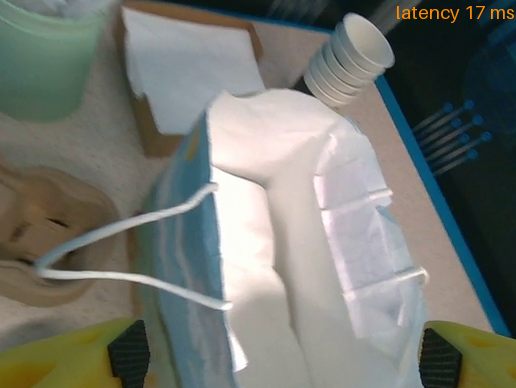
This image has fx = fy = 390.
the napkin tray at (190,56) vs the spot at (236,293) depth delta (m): 0.22
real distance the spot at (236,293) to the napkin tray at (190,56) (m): 0.36
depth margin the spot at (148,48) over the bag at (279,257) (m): 0.14
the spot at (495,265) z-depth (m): 0.76
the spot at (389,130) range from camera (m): 0.81
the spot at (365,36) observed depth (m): 0.54
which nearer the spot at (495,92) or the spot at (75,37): spot at (75,37)
